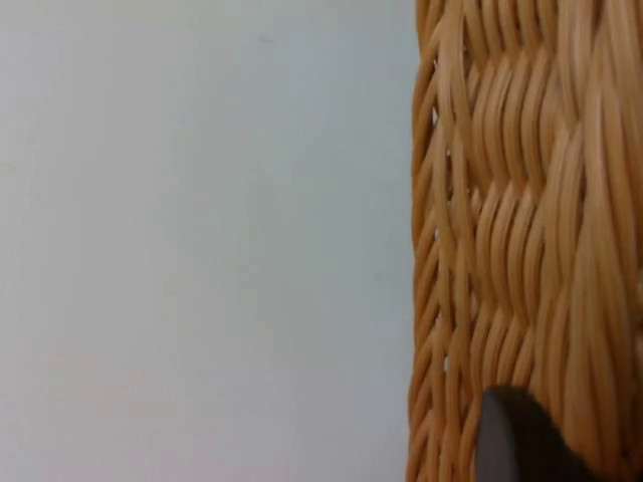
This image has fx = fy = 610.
Operator: For this image, determine the depth of point (43,298). Give it in centimeters. Tell me briefly.
Robot: About 23.1 cm from the camera.
Operator: how far away is point (22,192) from the camera in this shot
Give it in centimeters. Tell me briefly.
Robot: It's 22.8 cm away.
Operator: Let me know the depth of point (175,301). Give it in centimeters. Tell me briefly.
Robot: Approximately 25.6 cm.
Operator: From where the camera sits, does point (62,67) lie nearer than point (296,130)? Return a boolean.
Robot: True
Operator: Distance between point (43,298) and point (356,396) please
Give it in centimeters. Tell me briefly.
Robot: Roughly 14.7 cm.
Operator: Checking: how far is point (356,396) from my camera right now in centimeters? Tell me briefly.
Robot: The camera is 29.9 cm from point (356,396).
